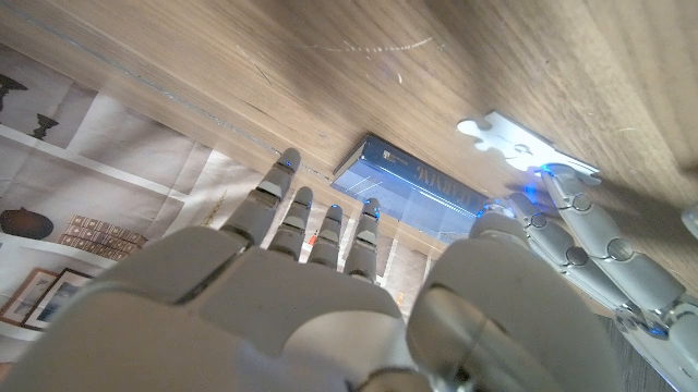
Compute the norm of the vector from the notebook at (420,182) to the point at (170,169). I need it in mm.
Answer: 575 mm.
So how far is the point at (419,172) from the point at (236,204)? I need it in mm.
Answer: 508 mm.
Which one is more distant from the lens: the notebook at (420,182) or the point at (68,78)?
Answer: The point at (68,78).
